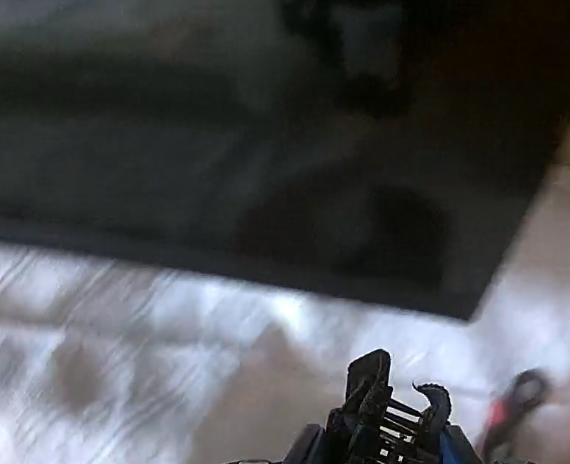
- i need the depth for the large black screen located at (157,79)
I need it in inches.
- Looks like 9 in.
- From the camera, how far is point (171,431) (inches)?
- About 10 in.
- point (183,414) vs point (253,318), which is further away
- Point (253,318) is the farther one.
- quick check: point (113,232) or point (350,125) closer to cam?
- point (350,125)
